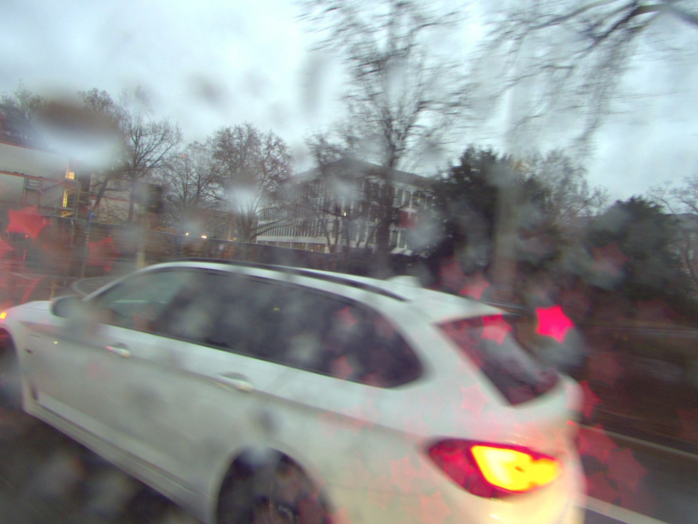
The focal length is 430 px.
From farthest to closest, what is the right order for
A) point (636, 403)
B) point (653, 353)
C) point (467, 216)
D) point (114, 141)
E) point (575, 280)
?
point (114, 141)
point (467, 216)
point (575, 280)
point (636, 403)
point (653, 353)

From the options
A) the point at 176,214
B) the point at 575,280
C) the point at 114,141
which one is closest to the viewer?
the point at 575,280

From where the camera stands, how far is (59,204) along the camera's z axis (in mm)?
45582

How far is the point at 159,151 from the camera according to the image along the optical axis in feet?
178

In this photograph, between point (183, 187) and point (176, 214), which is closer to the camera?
point (183, 187)

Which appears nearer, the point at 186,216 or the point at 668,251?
the point at 668,251

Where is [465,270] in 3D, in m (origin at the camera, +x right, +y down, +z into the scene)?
(6.37, 0.47, 23.48)

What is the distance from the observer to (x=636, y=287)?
1289 inches

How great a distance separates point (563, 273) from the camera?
25.6 m

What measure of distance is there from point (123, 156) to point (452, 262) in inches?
951

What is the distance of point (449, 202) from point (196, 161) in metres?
56.1

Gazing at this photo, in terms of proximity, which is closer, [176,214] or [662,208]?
[662,208]

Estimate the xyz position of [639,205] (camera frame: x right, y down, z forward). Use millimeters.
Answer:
(24753, -4573, 36616)

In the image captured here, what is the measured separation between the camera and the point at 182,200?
2819 inches

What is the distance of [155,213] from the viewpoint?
11.6 metres

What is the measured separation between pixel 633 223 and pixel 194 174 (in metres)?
54.2

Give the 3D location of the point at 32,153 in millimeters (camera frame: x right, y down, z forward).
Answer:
(-32207, -10521, 44306)

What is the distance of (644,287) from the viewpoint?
105ft

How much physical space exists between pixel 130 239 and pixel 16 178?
2090 centimetres

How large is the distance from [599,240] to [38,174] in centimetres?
5459

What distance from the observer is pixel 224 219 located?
39.5 meters

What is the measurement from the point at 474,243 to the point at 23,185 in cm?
4532

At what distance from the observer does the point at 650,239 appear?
118 feet
